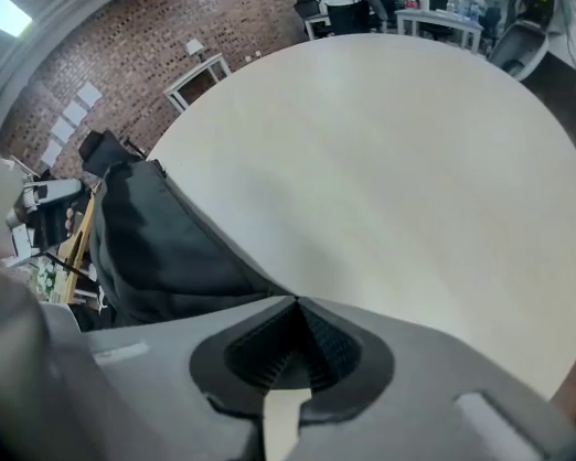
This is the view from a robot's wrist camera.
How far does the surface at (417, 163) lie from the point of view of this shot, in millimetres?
around 134 millimetres
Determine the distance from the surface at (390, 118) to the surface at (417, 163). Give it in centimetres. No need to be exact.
around 8 centimetres
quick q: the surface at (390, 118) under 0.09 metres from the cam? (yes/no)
no
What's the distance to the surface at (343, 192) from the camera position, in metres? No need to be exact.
around 0.15 metres
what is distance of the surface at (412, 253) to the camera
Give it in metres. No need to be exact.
around 0.11 metres
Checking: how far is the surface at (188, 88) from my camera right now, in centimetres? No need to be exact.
around 173 centimetres
